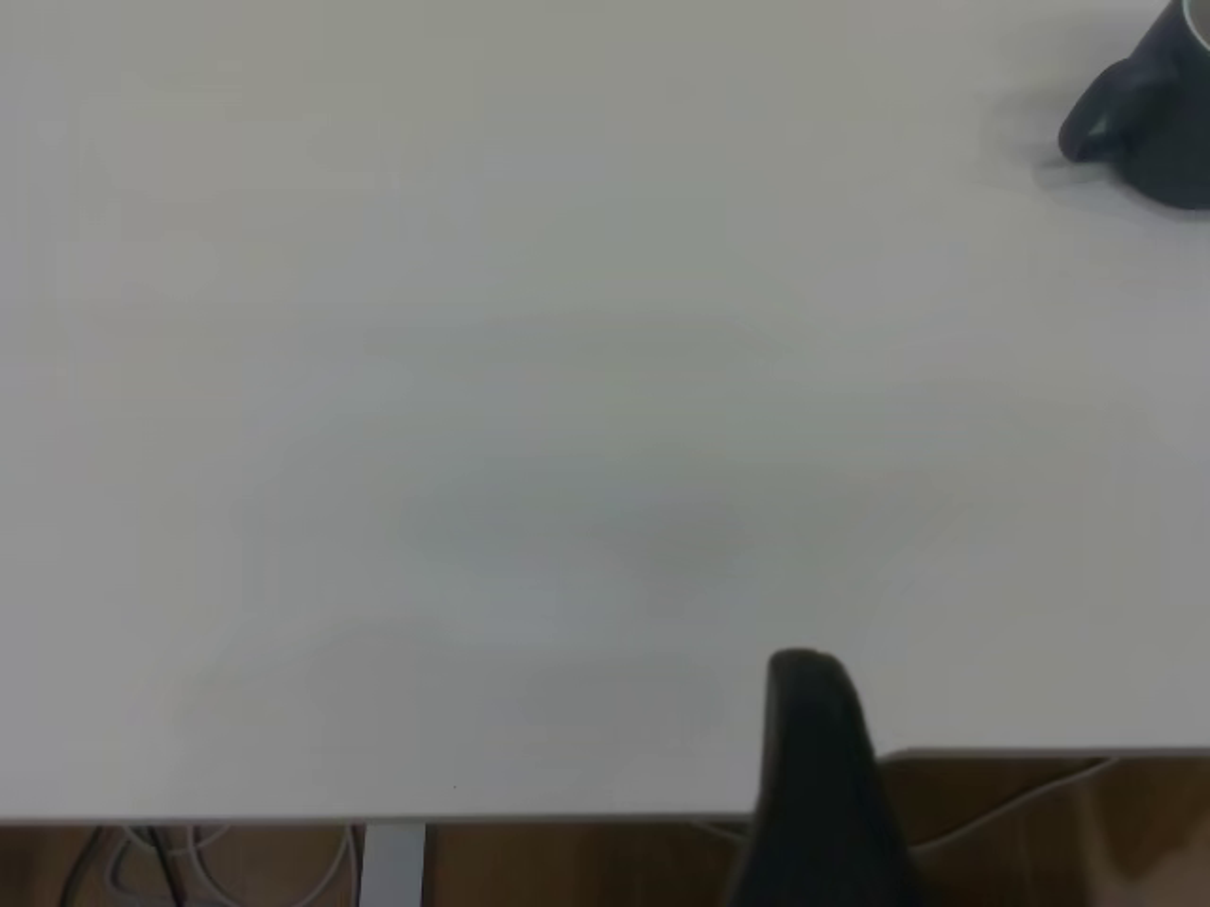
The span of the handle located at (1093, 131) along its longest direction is 0.058 meters.
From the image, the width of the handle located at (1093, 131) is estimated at 0.028 meters.
